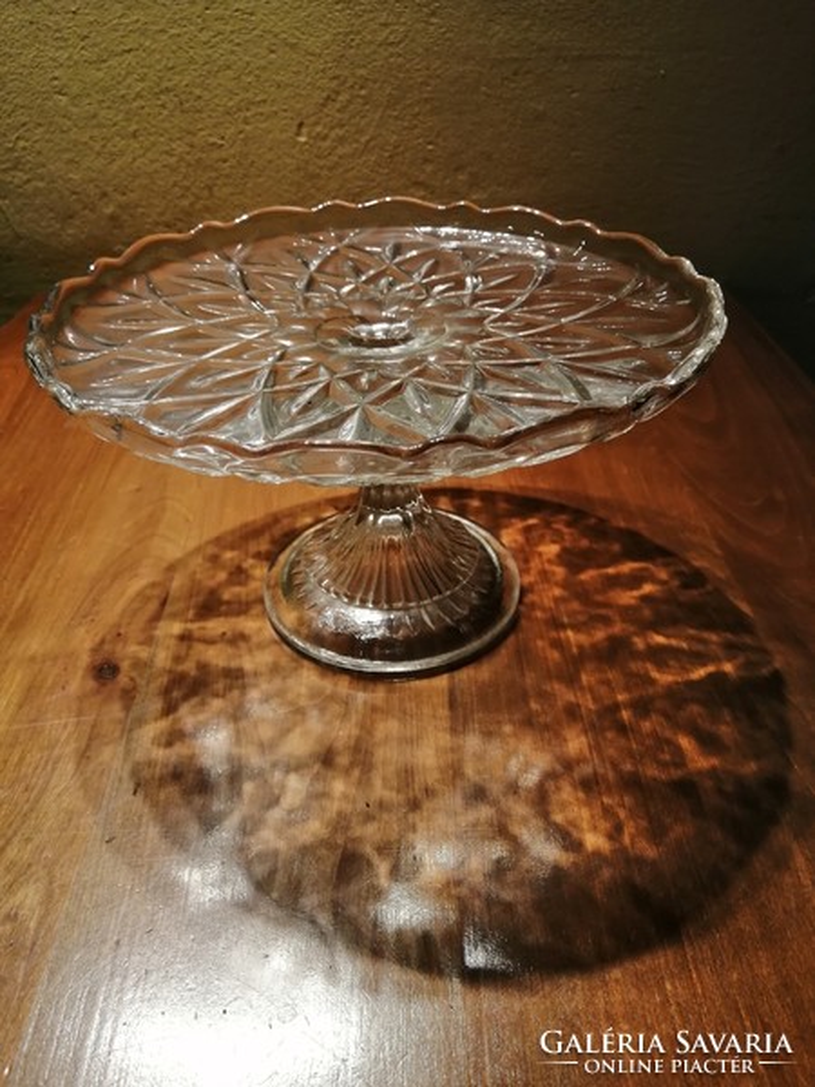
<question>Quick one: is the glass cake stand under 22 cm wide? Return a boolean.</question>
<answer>False</answer>
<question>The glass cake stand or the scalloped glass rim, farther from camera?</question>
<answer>glass cake stand</answer>
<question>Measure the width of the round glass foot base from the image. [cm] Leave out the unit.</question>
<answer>12.2</answer>
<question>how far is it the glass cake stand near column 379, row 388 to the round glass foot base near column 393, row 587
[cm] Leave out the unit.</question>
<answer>10.2</answer>
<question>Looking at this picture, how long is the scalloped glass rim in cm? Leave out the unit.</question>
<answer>27.0</answer>
